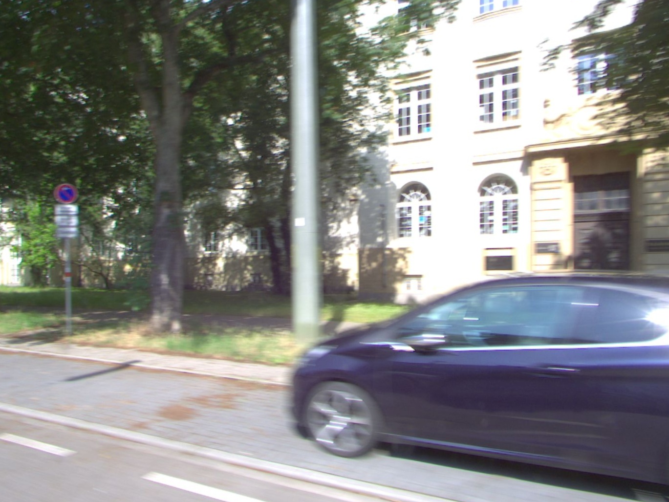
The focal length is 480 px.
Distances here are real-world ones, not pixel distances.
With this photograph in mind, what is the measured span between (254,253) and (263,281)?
6.44ft

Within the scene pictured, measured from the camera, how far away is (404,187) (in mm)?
20592

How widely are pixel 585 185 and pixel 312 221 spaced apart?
13.3 meters

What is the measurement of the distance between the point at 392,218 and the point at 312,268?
1243cm

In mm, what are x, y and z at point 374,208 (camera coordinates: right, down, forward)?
(1658, -1723, 20731)

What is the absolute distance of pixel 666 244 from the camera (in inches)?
625

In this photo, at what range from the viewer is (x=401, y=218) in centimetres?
2408

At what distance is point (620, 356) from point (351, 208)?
2559cm

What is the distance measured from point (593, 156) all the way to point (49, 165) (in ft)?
62.0

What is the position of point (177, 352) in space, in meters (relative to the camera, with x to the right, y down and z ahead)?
(-2.79, 1.73, 8.27)

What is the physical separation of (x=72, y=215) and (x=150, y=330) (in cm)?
320

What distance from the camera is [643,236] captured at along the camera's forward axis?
53.4 ft

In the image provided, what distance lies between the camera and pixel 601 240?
57.2 ft

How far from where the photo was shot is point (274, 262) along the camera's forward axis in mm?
25551

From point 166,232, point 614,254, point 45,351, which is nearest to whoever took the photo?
point 45,351

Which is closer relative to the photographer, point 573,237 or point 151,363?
point 151,363

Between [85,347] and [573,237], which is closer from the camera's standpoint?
[85,347]

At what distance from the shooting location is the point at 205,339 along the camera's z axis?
8.76 metres

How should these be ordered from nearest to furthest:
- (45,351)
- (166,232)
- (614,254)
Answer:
1. (45,351)
2. (166,232)
3. (614,254)

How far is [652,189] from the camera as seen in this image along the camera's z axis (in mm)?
16124

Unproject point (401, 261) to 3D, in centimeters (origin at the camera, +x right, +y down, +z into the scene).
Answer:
(273, 41, 2009)

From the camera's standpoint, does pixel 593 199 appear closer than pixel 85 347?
No

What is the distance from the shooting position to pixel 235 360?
7613 mm
